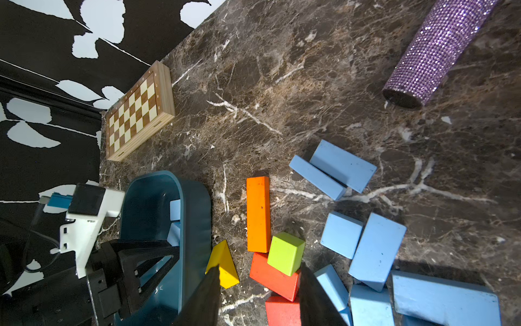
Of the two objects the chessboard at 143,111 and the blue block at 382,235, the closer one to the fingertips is the blue block.
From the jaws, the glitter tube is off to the right as seen in the photo.
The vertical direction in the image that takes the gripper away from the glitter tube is down.
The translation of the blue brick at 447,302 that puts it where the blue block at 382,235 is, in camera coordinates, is 3 centimeters to the left, 4 centimeters up and 3 centimeters forward.
